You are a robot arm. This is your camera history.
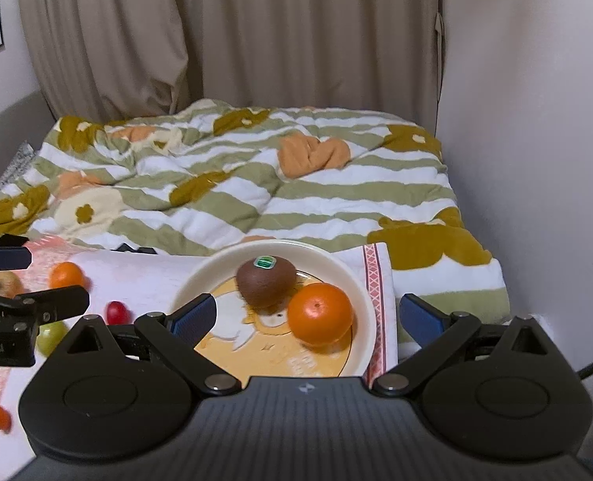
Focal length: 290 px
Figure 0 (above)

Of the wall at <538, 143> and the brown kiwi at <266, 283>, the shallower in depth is the brown kiwi.
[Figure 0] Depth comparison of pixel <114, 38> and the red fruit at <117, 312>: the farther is pixel <114, 38>.
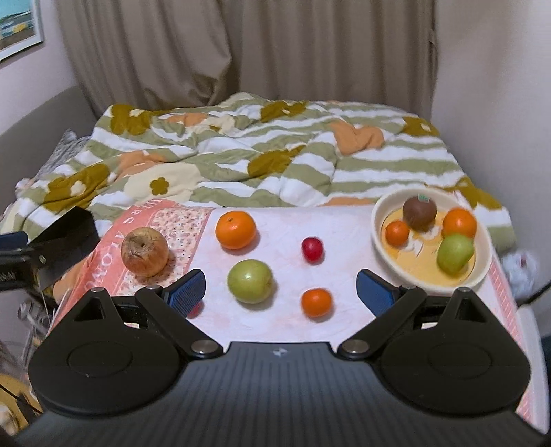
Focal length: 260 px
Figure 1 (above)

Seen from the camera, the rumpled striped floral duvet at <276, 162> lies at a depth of 31.7 inches.
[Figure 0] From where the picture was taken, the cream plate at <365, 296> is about 10.5 inches away.
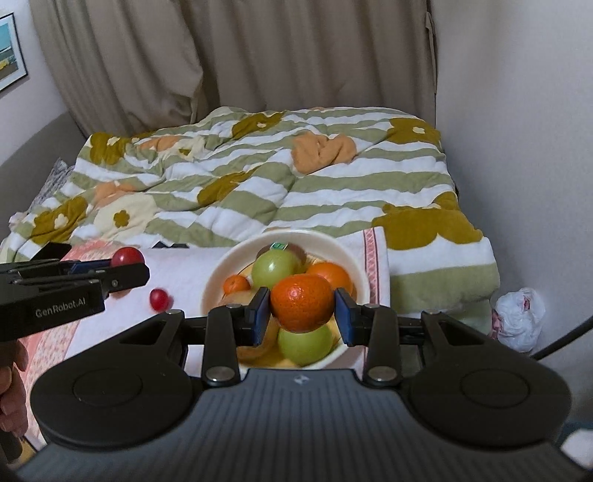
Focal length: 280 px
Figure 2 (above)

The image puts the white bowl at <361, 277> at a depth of 11.9 inches.
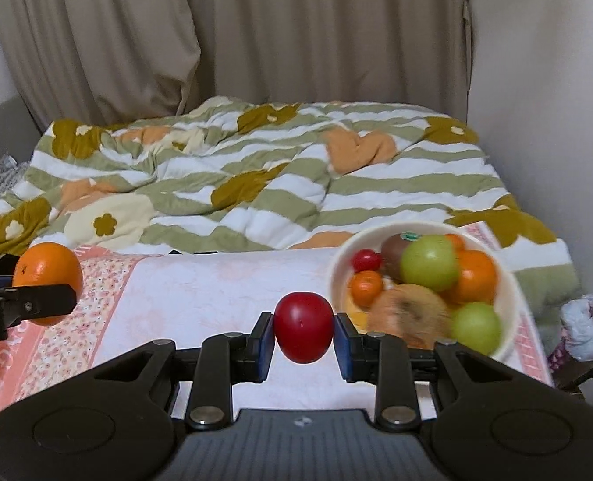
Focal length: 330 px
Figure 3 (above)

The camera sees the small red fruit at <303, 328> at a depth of 5.1 inches.
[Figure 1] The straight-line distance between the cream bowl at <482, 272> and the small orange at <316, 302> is 9.1 inches.
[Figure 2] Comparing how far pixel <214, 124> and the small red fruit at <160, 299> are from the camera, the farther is pixel <214, 124>.
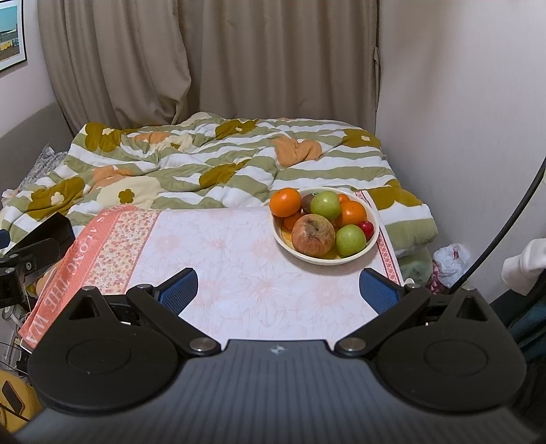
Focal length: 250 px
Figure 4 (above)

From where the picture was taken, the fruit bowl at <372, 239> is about 16.5 inches away.
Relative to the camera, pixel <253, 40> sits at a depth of 47.4 inches.
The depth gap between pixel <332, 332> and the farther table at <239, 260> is 4.2 inches.
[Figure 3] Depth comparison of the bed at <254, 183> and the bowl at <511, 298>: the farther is the bed.
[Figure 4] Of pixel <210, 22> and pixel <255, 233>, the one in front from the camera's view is pixel <255, 233>.
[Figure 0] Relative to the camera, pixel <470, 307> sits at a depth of 15.4 inches.
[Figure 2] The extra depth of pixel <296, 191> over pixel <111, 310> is 17.8 inches.
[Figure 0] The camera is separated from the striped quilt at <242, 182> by 28.3 inches.
